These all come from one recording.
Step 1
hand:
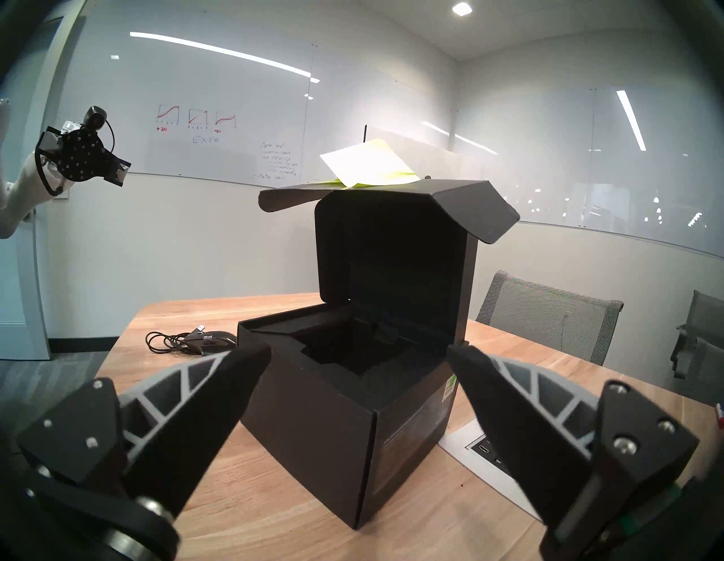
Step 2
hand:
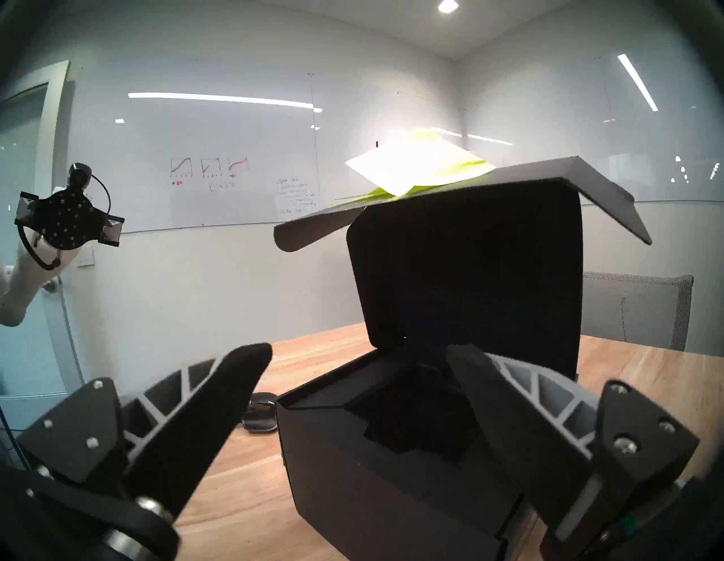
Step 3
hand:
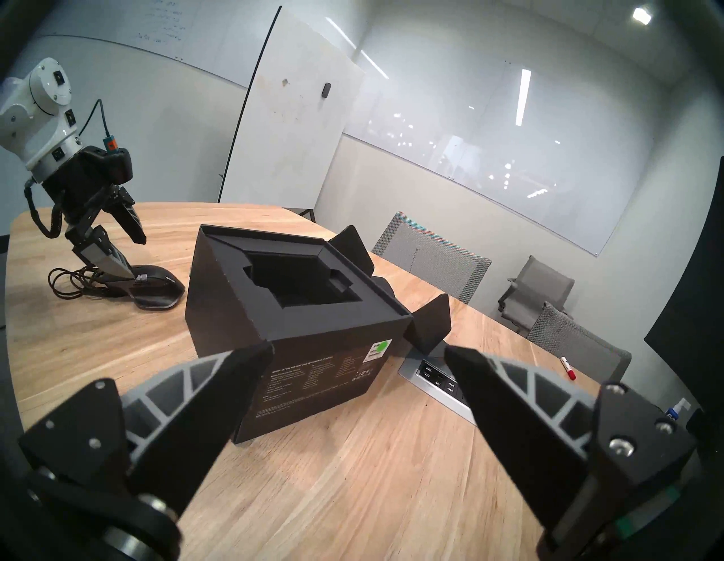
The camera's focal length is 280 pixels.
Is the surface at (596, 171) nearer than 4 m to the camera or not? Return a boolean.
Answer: true
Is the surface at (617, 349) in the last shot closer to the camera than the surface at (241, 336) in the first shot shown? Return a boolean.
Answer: false
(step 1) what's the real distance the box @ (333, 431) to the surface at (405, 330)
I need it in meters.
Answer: ~0.20 m
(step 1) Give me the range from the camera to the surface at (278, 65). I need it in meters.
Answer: ~1.90 m
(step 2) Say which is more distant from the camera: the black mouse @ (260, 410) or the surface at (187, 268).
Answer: the surface at (187, 268)
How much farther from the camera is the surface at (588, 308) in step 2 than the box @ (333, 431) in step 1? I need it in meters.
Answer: 0.51 m
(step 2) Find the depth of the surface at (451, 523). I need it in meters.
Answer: ~0.12 m
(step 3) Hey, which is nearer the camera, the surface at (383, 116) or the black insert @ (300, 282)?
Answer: the black insert @ (300, 282)
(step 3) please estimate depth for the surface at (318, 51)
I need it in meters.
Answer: ~1.96 m
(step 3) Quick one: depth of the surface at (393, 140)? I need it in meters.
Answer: ~2.71 m
